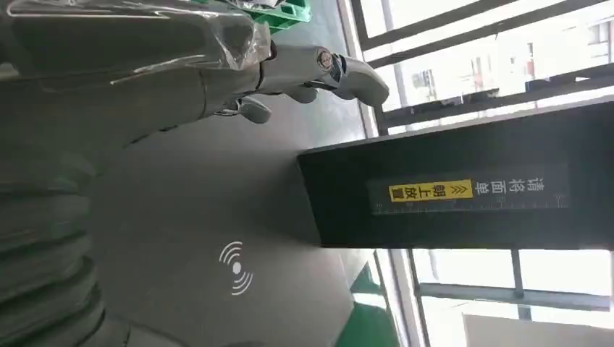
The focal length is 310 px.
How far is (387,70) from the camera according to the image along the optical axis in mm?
1897

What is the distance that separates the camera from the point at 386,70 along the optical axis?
74.78 inches

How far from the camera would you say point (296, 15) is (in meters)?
0.316

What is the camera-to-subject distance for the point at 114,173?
0.215 meters
